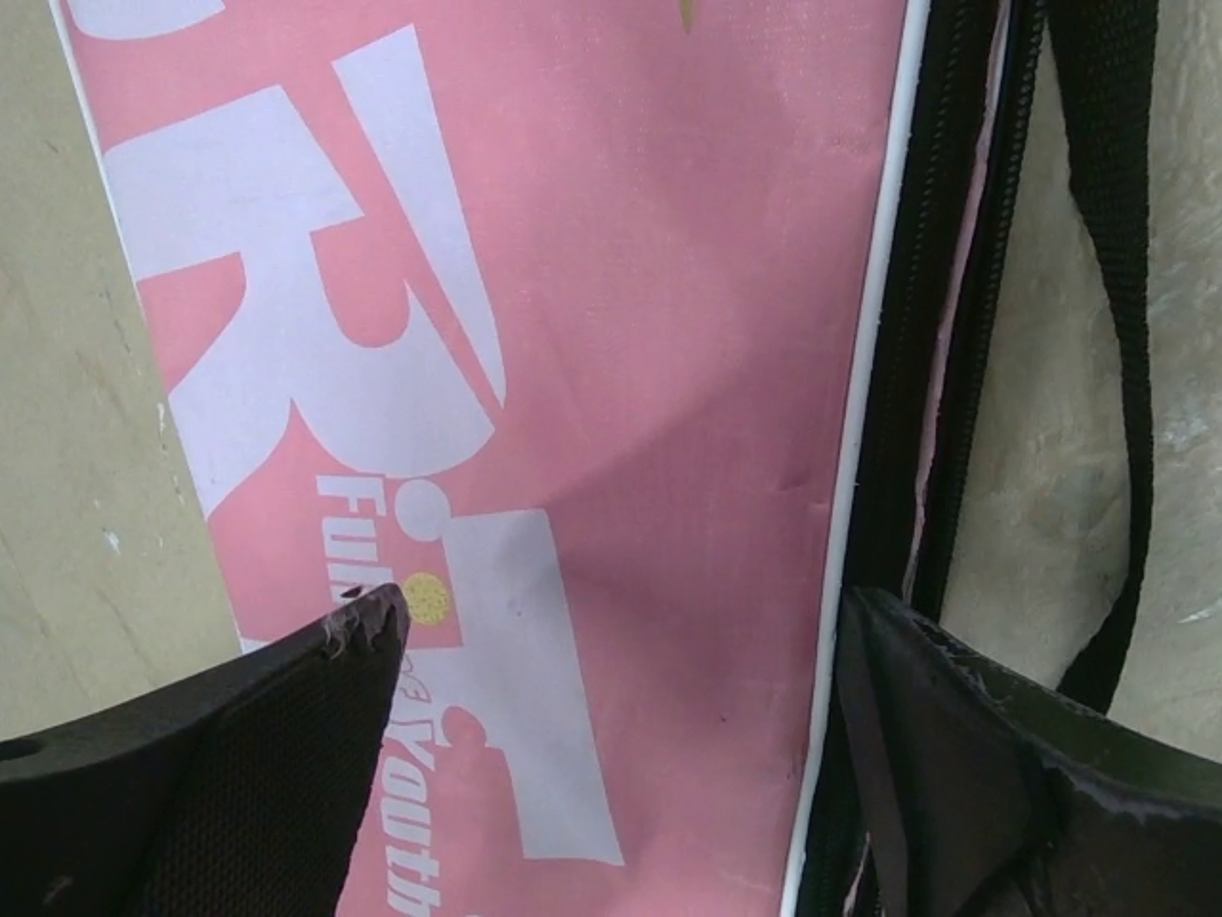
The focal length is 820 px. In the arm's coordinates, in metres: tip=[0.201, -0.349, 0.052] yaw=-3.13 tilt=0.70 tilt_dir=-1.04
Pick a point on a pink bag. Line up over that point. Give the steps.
Pink bag: at (497, 218)
Going straight down, the gripper lands at: (652, 592)
Error right in the image ≈ -0.028 m
Error up in the image ≈ 0.067 m
Image right, in the arm's axes = (cos(yaw), sin(yaw)) = (cos(-3.13), sin(-3.13)) = (-1.000, -0.012)
Image up, in the arm's axes = (-sin(yaw), cos(yaw)) = (0.012, -1.000)
Move = error right * image right + error up * image up = -0.028 * (-1.000, -0.012) + 0.067 * (0.012, -1.000) = (0.029, -0.067) m
Target = tip + move = (0.201, -0.349) + (0.029, -0.067) = (0.230, -0.416) m
Distance to move = sqrt(0.029^2 + (-0.067)^2) = 0.073 m
Lined up before moving (within 0.02 m)? 0.073 >= 0.02, so no
